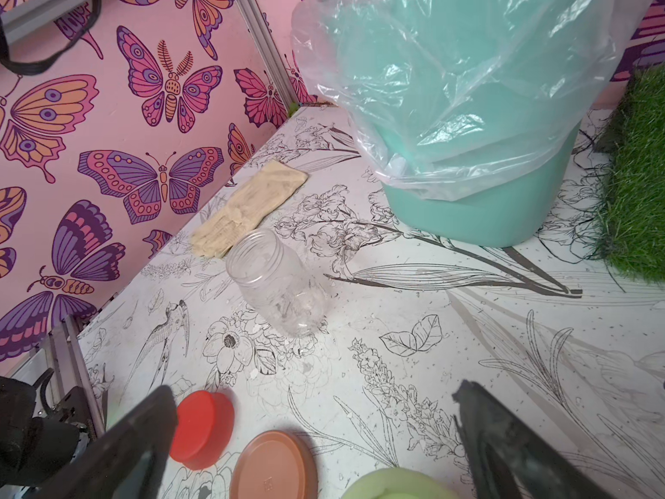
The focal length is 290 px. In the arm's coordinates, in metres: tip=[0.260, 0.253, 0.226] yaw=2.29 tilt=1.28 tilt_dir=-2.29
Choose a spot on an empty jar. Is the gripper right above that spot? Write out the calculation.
Empty jar: at (276, 287)
Going straight down, the gripper lands at: (421, 490)
Gap right in the image ≈ -0.094 m
Gap up in the image ≈ 0.142 m
Image right, in the arm's axes = (cos(yaw), sin(yaw)) = (cos(2.29), sin(2.29)) = (-0.659, 0.752)
Image up, in the arm's axes = (-sin(yaw), cos(yaw)) = (-0.752, -0.659)
Move = gap right × image right + gap up × image up = -0.094 × (-0.659, 0.752) + 0.142 × (-0.752, -0.659) = (-0.045, -0.164) m
Target = tip + move = (0.260, 0.253) + (-0.045, -0.164) = (0.215, 0.089) m
Distance to move = √((-0.045)² + (-0.164)²) = 0.170 m
Lined up (within 0.02 m)? 0.170 ≥ 0.02, so no
